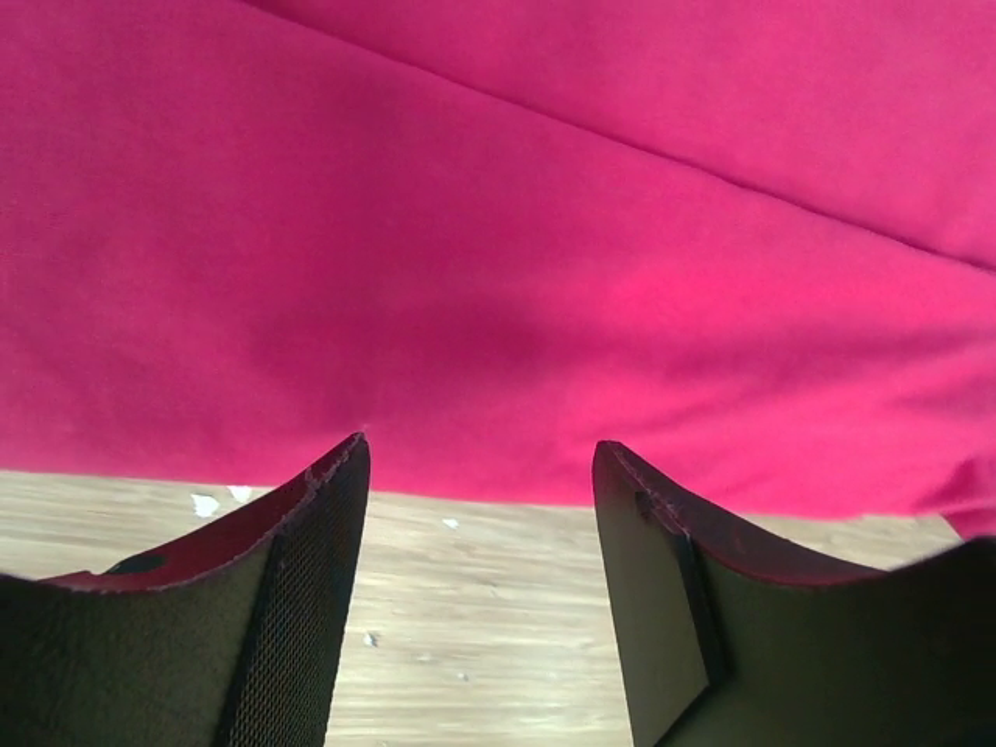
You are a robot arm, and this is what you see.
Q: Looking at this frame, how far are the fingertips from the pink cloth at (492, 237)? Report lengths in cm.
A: 6
